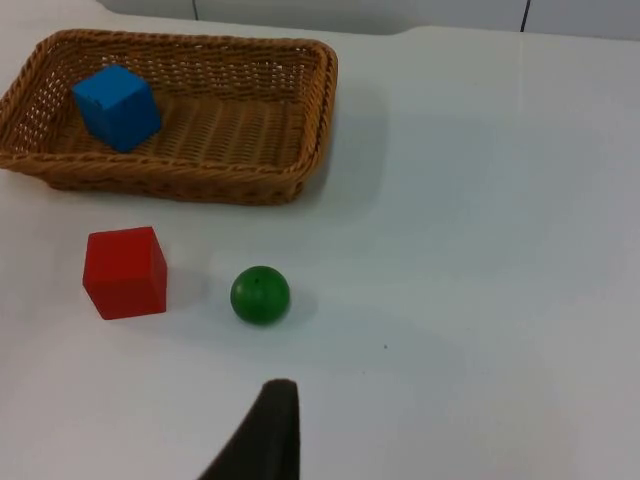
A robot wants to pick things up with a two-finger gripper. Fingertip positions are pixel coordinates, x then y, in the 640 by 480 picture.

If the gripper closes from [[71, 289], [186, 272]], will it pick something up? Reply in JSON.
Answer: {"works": true}

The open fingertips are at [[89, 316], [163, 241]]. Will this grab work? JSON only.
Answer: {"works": true}

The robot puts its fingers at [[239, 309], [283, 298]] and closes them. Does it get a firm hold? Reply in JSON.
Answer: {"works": false, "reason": "too_narrow"}

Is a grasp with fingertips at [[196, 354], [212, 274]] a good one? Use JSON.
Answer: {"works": false, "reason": "misses"}

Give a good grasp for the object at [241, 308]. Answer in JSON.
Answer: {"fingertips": [[218, 313], [304, 295]]}

